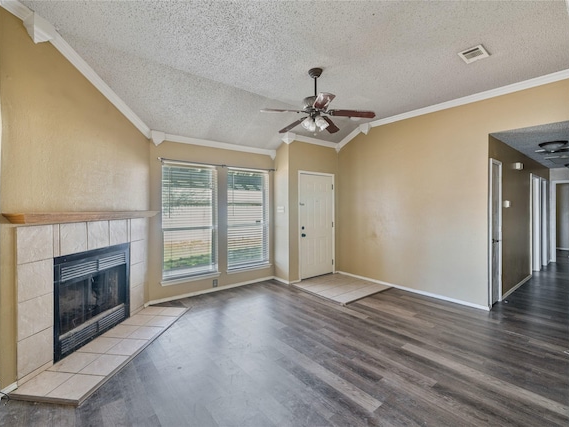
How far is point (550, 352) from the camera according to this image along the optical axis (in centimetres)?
273

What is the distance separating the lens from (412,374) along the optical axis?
7.80 ft

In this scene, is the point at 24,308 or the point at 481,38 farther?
the point at 481,38

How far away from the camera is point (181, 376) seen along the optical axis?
7.59 feet

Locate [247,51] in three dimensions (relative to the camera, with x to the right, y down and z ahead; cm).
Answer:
(-38, -163, 268)

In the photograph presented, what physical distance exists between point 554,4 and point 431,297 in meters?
3.68

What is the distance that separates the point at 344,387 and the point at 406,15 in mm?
3083

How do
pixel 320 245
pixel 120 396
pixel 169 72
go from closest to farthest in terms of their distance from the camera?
pixel 120 396, pixel 169 72, pixel 320 245

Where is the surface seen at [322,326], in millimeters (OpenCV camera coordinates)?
(464, 1395, 3320)

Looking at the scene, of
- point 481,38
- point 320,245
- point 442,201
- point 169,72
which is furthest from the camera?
point 320,245

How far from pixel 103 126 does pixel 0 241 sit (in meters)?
1.61

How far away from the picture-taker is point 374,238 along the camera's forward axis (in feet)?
17.0

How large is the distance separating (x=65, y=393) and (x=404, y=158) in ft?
16.9

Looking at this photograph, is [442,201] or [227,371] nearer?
[227,371]

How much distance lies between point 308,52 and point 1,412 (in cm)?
392

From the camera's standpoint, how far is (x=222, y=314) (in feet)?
12.0

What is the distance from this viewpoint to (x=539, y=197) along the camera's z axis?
6177 mm

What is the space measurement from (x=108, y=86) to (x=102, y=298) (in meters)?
2.51

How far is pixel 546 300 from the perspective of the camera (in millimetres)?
4225

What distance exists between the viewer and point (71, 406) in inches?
76.5

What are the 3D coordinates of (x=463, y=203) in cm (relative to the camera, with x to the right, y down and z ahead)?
(263, -15, 403)

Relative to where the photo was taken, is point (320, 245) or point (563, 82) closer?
point (563, 82)

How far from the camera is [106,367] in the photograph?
2386 millimetres
